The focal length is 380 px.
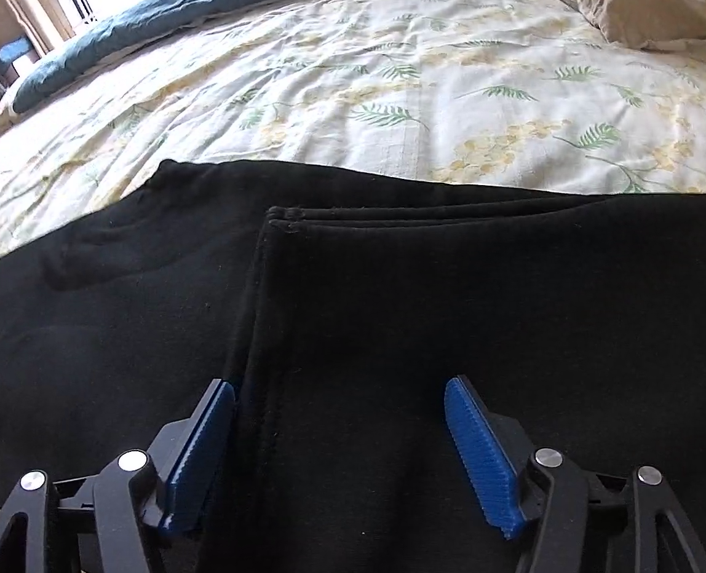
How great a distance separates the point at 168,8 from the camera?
0.524m

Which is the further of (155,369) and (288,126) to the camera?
(288,126)

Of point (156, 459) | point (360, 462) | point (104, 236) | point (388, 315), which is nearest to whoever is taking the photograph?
point (156, 459)

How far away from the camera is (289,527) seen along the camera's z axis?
0.090 meters

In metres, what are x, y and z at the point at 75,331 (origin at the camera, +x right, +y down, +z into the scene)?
(-0.139, 0.023, 0.151)

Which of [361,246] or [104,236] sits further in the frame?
[104,236]

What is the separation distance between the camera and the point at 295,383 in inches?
4.51

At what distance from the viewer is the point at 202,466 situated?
0.255 feet

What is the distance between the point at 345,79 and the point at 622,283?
24.4 centimetres

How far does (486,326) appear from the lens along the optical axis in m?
0.115

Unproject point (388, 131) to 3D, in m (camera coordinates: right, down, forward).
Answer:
(0.022, -0.092, 0.210)

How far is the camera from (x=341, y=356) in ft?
0.386

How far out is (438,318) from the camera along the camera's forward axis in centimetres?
11.9

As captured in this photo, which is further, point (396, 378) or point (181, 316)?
point (181, 316)

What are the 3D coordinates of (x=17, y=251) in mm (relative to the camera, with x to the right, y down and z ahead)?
(-265, -28, 209)

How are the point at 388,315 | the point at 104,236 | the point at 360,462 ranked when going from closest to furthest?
the point at 360,462 < the point at 388,315 < the point at 104,236

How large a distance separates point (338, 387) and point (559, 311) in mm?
75

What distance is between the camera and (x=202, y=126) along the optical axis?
25.5 centimetres

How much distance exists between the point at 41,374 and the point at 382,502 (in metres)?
0.171

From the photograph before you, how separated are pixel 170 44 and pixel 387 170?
1.902 feet

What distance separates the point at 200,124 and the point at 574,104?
0.276 meters

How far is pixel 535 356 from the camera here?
0.351ft

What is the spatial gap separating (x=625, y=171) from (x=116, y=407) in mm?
267
